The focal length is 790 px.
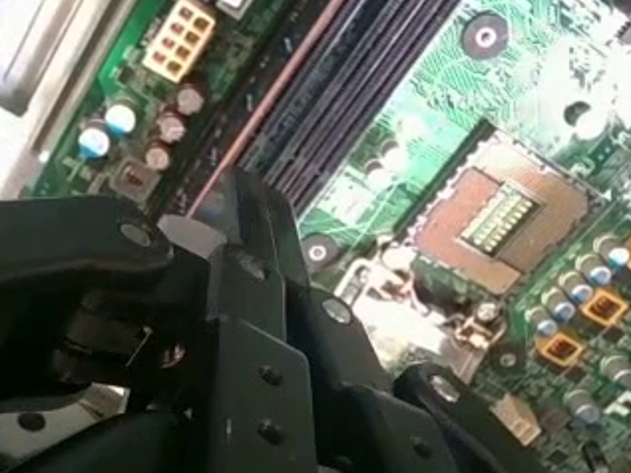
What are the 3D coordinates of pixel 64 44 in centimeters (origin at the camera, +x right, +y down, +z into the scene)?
(-6.8, -5.2, 20.6)

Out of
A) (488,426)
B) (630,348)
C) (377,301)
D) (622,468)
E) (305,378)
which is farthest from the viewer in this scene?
(622,468)

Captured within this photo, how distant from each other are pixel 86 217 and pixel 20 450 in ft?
0.663

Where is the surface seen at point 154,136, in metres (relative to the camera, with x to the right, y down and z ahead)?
(-0.043, -0.027, 0.205)

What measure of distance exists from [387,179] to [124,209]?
12.3 centimetres

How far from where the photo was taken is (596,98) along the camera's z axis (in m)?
0.221

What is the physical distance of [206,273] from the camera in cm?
11.9

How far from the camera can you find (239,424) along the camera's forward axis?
0.080 m

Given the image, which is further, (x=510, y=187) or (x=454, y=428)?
(x=510, y=187)

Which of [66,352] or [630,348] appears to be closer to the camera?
[66,352]

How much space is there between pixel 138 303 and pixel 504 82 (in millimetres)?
141

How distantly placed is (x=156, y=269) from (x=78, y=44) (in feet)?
0.396

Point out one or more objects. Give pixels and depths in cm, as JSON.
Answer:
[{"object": "ram", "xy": [329, 8], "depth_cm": 16.8}]

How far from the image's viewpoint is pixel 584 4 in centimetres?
20.7

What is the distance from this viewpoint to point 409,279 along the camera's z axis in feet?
0.787

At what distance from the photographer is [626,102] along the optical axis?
222 mm

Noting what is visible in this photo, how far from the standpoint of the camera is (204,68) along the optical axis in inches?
7.80

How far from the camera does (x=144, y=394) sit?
0.107 m
